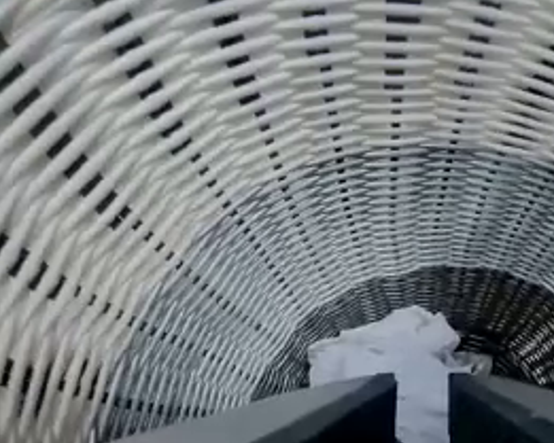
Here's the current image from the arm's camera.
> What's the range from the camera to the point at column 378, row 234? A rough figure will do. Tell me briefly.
Estimated at 24 cm.
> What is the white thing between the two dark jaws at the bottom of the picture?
A crumpled white cloth
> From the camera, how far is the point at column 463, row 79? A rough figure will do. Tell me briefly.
The depth is 14 cm.
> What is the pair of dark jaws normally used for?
Gripping and picking up objects
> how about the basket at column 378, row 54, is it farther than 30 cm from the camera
No
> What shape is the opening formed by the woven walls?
It is rounded, with curved walls.
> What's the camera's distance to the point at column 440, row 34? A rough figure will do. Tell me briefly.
It's about 12 cm away.
